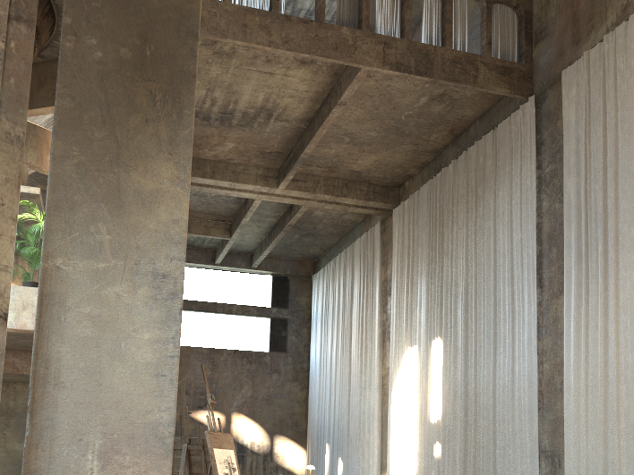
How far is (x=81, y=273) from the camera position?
6.24m

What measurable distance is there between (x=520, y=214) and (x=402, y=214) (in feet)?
21.6

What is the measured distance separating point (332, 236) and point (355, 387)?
613 centimetres

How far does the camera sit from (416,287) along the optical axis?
20605 mm

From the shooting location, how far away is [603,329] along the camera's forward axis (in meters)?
12.6

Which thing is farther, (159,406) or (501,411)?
(501,411)

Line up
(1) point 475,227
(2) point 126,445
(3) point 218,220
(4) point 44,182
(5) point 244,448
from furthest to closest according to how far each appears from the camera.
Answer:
(5) point 244,448, (3) point 218,220, (4) point 44,182, (1) point 475,227, (2) point 126,445

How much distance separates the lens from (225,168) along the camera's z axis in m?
22.0

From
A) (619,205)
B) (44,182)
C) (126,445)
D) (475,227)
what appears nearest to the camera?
(126,445)

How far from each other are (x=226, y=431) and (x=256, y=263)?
6.50 meters

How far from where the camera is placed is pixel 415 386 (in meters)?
19.9

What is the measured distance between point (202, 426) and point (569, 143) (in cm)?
1924

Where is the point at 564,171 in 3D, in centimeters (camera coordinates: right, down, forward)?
(451, -120, 1449)

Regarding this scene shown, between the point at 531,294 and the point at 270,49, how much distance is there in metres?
6.69

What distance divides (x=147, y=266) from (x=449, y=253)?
43.8ft

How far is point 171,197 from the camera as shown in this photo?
21.7 ft

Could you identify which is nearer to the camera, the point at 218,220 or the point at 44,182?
the point at 44,182

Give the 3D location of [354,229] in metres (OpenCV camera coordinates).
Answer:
(1.27, -0.25, 27.14)

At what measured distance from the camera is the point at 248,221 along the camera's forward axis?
27006mm

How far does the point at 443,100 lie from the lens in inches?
706

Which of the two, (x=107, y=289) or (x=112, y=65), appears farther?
(x=112, y=65)

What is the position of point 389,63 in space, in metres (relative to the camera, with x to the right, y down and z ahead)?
(1.39, -3.29, 15.61)

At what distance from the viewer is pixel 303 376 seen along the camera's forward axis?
30.7m
